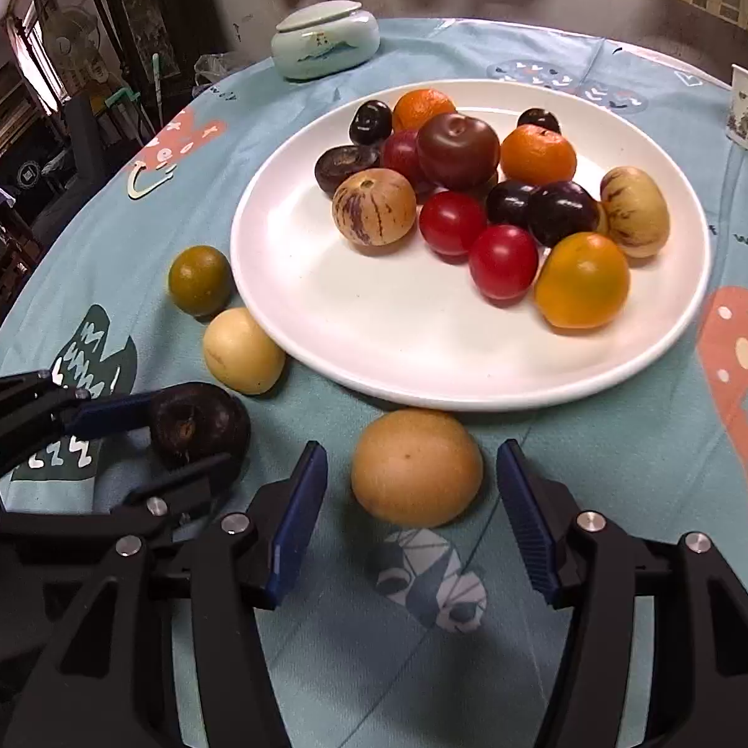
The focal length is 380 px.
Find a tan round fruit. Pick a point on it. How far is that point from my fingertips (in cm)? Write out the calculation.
Where the fingertips would meet: at (417, 457), depth ≈ 12.9 cm
Tan round fruit: at (417, 472), depth ≈ 11.7 cm
Ahead = object depth − fingertip depth = 11.7 − 12.9 = -1.2 cm
Right of the fingertips ≈ 0.0 cm
Down from the fingertips ≈ 0.1 cm
Straight-line distance = √(ahead² + right² + down²) = √((-1.2)² + 0.0² + 0.1²) = 1.2 cm
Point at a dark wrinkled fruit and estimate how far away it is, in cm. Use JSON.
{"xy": [337, 164], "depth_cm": 20.3}
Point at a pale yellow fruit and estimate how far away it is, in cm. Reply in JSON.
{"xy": [244, 357], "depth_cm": 14.4}
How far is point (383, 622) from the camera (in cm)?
11.5
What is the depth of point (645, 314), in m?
0.144
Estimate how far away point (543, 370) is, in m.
0.143
